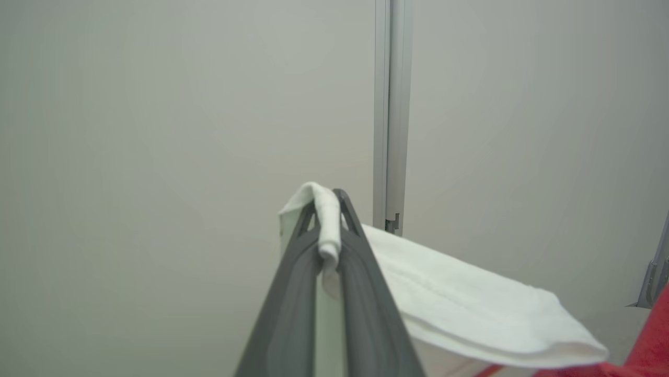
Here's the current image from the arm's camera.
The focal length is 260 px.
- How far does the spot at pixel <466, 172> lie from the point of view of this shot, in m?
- 0.521m.
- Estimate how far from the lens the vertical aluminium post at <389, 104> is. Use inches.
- 18.0in.
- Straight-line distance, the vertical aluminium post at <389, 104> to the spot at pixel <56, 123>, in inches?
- 19.8in.
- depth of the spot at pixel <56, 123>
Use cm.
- 33.4cm.
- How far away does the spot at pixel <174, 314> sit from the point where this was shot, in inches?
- 16.7in.
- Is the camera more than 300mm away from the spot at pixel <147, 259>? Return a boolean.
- True
